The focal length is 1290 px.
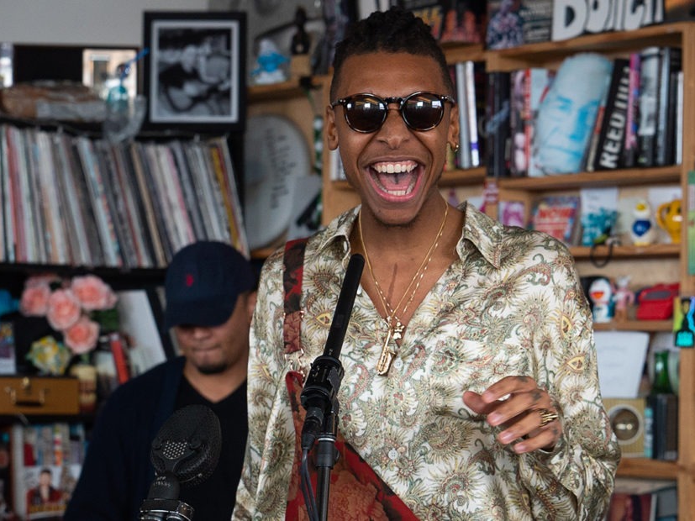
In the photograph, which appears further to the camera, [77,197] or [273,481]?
[77,197]

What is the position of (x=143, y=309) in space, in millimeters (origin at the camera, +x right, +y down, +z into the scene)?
(-680, 164, 4321)

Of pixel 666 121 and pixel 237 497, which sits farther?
pixel 666 121

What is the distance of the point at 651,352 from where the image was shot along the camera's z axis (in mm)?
3812

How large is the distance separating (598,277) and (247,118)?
1595 mm

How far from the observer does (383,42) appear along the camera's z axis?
5.76 ft

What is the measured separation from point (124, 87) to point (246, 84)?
47 centimetres

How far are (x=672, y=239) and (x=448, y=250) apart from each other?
206 centimetres

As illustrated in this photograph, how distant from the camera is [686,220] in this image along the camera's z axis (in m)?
3.49

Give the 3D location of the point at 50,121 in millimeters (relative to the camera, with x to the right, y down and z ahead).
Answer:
(-953, -446, 4169)

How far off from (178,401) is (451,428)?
1.55m

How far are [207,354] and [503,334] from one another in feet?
5.16

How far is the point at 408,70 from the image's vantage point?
1.74 meters

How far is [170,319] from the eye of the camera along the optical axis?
3.22m

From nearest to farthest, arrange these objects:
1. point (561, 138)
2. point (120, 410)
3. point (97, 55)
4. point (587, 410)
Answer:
1. point (587, 410)
2. point (120, 410)
3. point (561, 138)
4. point (97, 55)

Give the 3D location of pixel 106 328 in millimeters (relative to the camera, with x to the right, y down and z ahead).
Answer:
(-788, 224, 4246)

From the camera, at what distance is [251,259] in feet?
15.2

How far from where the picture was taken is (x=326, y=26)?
4383 millimetres

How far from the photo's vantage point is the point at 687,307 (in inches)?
137

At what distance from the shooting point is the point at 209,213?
4382mm

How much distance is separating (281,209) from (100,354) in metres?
0.83

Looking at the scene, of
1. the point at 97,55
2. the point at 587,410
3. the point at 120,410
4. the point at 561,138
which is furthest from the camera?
the point at 97,55

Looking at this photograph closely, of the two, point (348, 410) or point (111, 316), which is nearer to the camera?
point (348, 410)
